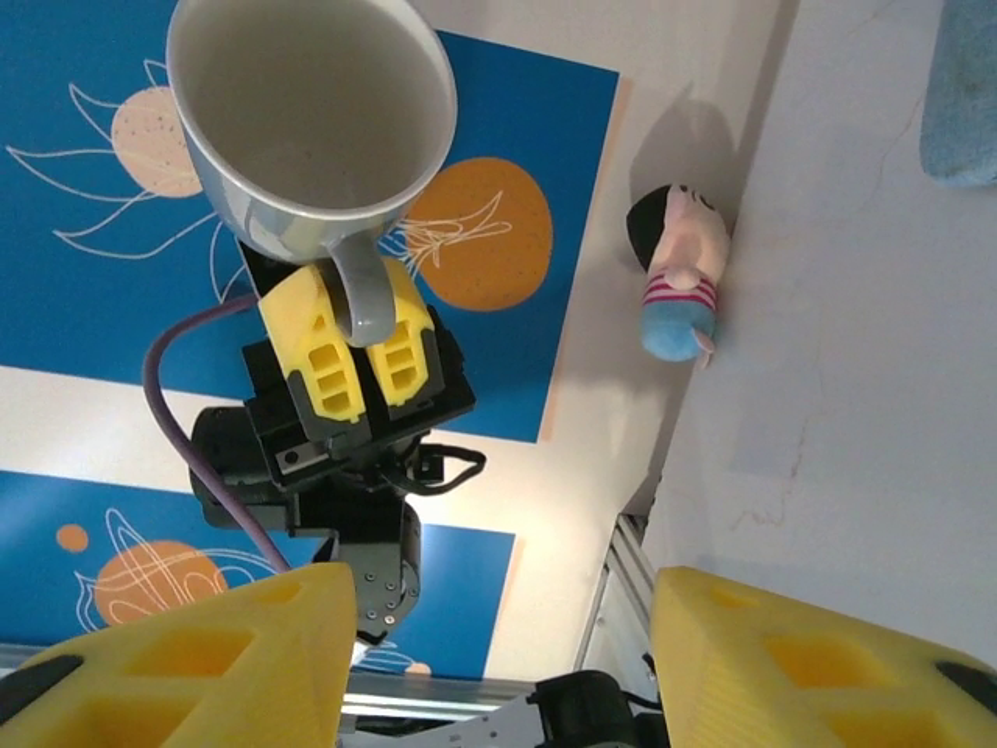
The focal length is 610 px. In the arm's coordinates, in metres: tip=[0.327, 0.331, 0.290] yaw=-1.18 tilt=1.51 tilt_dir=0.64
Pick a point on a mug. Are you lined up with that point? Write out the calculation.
Mug: pixel (317, 105)
Going straight down, the gripper lands: right of the image
Error right in the image: about 0.002 m
Error up in the image: about 0.173 m
Image right, in the arm's axes = (cos(yaw), sin(yaw)) = (cos(-1.18), sin(-1.18)) = (0.381, -0.925)
Image up, in the arm's axes = (-sin(yaw), cos(yaw)) = (0.925, 0.381)
Move = error right * image right + error up * image up = 0.002 * (0.381, -0.925) + 0.173 * (0.925, 0.381) = (0.161, 0.064) m
New position = tip + move = (0.327, 0.331) + (0.161, 0.064) = (0.488, 0.395) m
Length of the move = sqrt(0.161^2 + 0.064^2) = 0.173 m
Lined up (within 0.02 m)? 0.173 >= 0.02, so no
